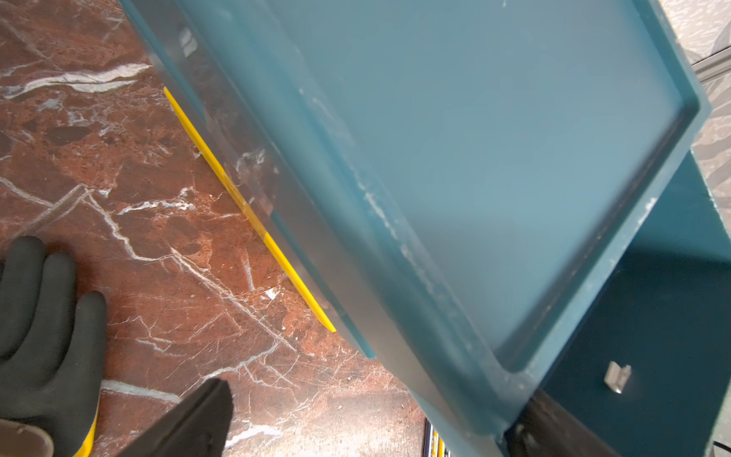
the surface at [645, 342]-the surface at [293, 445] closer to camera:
The surface at [645, 342]
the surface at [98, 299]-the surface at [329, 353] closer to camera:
The surface at [98, 299]
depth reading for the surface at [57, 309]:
0.196 metres
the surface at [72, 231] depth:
0.222 metres
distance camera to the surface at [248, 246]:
0.266 metres
